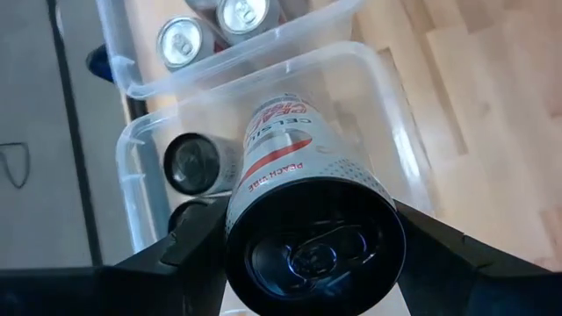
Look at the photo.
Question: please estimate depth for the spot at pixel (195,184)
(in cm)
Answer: 23.9cm

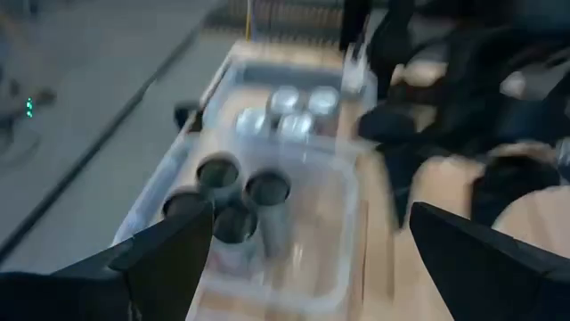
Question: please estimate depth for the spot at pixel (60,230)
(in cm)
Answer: 144.8cm

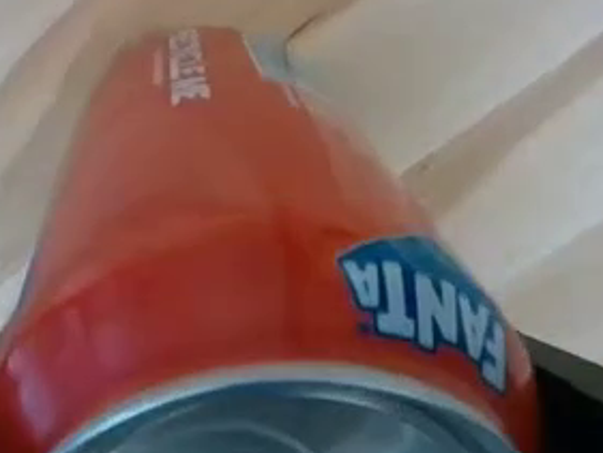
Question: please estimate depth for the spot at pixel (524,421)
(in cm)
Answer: 8.0cm

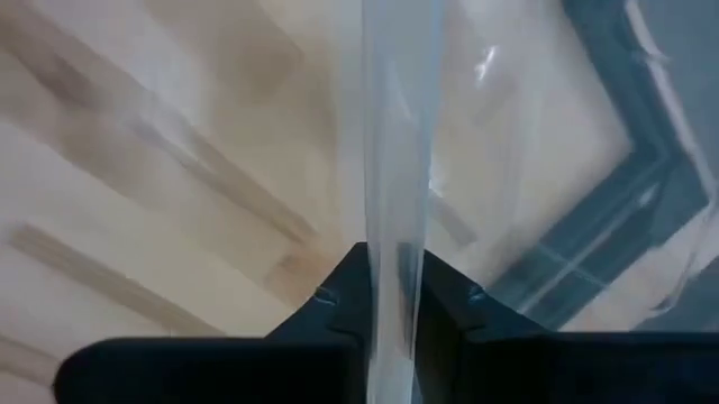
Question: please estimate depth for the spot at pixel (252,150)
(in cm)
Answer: 21.9cm

